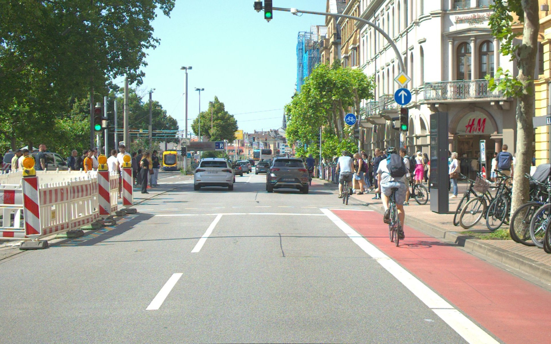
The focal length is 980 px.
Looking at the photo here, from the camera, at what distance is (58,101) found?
158 feet

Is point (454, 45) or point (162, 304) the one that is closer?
point (162, 304)

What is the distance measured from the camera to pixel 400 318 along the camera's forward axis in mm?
9322

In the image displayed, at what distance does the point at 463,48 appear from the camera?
173 ft

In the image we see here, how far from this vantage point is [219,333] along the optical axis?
836cm

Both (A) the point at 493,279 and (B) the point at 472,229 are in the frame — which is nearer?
(A) the point at 493,279

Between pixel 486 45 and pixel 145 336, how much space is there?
4627 cm

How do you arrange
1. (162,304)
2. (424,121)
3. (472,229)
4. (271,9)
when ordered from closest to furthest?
(162,304), (472,229), (271,9), (424,121)

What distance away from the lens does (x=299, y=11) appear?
32522 mm

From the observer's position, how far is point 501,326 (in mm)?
8912

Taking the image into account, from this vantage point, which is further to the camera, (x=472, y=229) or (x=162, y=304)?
(x=472, y=229)

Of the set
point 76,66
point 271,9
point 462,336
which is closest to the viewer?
point 462,336

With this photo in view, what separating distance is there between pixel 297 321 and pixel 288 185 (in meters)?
32.7

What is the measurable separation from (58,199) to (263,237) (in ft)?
12.7

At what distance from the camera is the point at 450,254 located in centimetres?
1572

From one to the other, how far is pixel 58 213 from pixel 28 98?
123 feet

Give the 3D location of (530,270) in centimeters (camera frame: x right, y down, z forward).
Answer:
(348, 138, 1334)

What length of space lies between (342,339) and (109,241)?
10.8m

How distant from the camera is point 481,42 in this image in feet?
171

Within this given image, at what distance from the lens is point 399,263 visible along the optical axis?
14137 mm

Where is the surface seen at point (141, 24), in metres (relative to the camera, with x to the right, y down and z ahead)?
(-6.28, -6.79, 46.74)

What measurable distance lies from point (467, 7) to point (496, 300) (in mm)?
43818

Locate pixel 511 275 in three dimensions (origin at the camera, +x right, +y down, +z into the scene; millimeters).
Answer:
(3158, 1407, 13030)
